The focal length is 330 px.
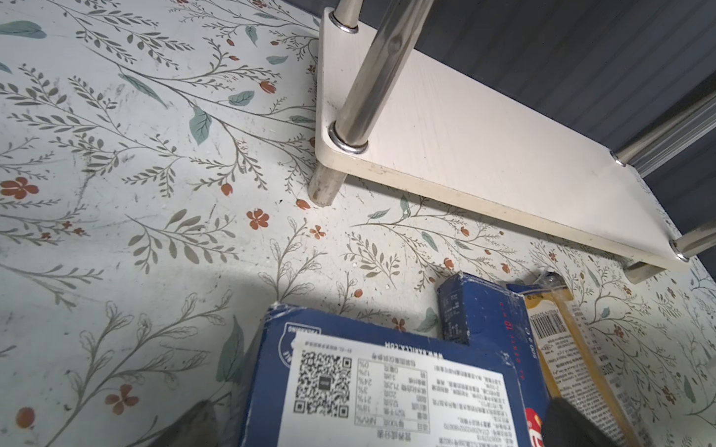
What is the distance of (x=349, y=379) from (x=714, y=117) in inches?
37.60

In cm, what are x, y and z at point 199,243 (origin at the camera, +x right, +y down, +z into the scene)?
(-10.2, 1.2, 22.4)

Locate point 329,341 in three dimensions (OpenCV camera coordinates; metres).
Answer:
(-0.011, 0.047, 0.143)

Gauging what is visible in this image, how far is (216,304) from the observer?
20.8cm

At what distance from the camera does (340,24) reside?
1.069 ft

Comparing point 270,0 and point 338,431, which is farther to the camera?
point 270,0

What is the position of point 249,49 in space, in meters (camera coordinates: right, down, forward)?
(-0.111, -0.170, 0.358)

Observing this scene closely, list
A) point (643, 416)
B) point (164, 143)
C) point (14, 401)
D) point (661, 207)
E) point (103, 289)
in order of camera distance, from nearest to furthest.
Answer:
point (14, 401) < point (103, 289) < point (164, 143) < point (643, 416) < point (661, 207)

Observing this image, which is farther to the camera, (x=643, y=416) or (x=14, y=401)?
(x=643, y=416)

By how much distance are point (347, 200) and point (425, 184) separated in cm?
7.6

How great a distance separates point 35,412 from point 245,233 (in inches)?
5.03

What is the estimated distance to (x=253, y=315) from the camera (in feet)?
0.699

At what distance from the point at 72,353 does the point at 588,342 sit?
14.77 inches

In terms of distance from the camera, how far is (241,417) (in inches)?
4.74

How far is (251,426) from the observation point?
4.63 inches

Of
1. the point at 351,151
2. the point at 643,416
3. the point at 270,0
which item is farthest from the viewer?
the point at 270,0

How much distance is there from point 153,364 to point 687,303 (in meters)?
0.691

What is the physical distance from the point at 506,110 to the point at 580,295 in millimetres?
226

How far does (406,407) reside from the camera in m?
0.140

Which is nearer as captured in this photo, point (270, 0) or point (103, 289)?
point (103, 289)

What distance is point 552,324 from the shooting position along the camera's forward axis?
287 mm

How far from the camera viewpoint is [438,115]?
12.48 inches

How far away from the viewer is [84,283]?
18.7 cm
